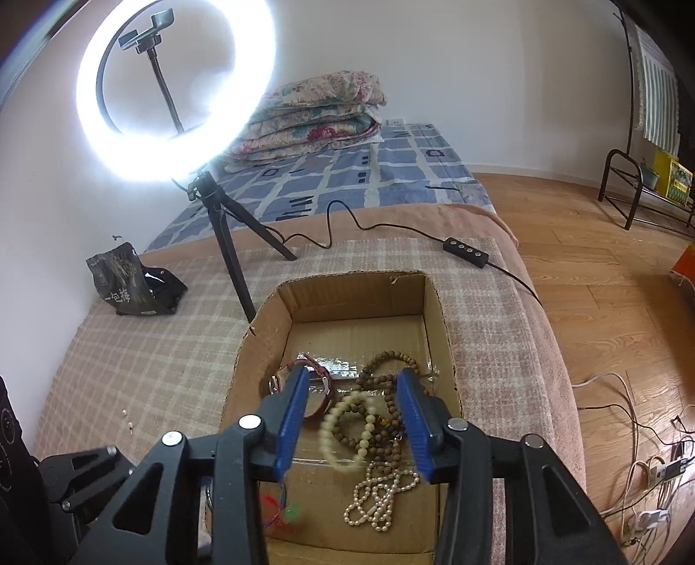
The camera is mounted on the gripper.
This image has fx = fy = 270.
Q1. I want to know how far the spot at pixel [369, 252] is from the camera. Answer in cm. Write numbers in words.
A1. forty centimetres

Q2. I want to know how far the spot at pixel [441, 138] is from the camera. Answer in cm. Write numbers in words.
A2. ninety centimetres

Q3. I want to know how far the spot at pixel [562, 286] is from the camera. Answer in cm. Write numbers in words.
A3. sixty-eight centimetres

